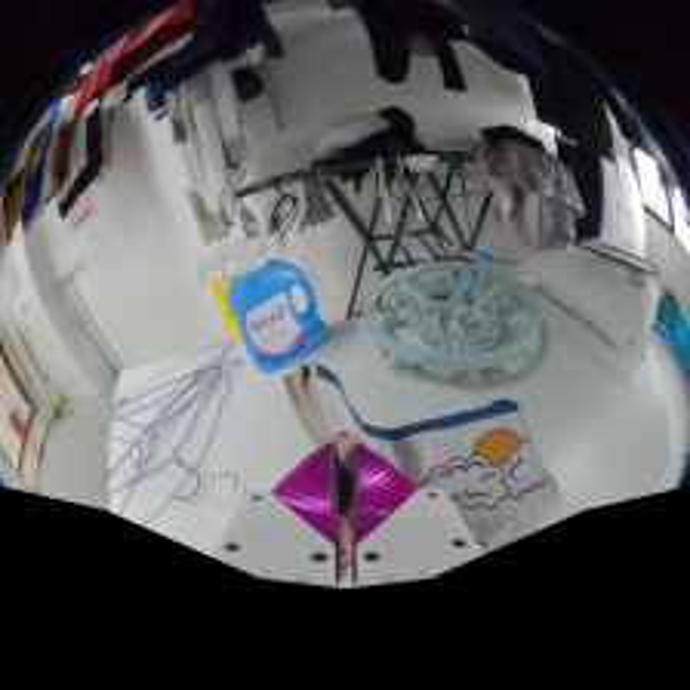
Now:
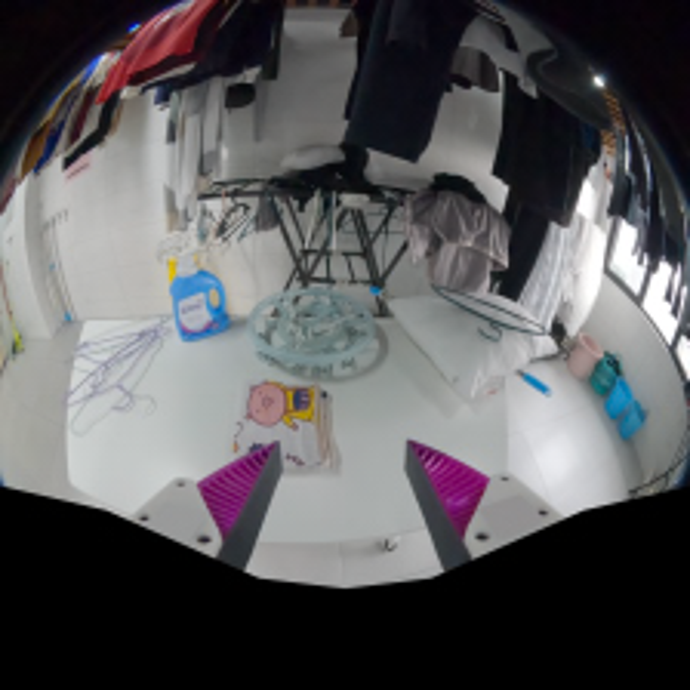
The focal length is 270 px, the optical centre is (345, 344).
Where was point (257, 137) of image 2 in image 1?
[280, 126]
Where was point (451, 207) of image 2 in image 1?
[520, 155]
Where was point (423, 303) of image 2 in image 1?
[564, 257]
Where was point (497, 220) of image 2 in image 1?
[559, 164]
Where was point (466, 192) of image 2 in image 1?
[523, 139]
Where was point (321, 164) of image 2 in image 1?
[365, 137]
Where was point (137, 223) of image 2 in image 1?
[166, 253]
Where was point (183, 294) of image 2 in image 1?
[250, 302]
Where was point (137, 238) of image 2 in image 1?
[171, 270]
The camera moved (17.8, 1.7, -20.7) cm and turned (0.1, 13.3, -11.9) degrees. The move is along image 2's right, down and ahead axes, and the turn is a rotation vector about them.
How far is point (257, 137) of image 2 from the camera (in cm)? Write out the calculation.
Same point in image 1: (280, 126)
Lens distortion: too large to triangulate
Depth ≈ 112.2 cm
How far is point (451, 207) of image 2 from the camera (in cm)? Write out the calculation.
Same point in image 1: (520, 155)
Lens distortion: too large to triangulate
Depth ≈ 104.5 cm
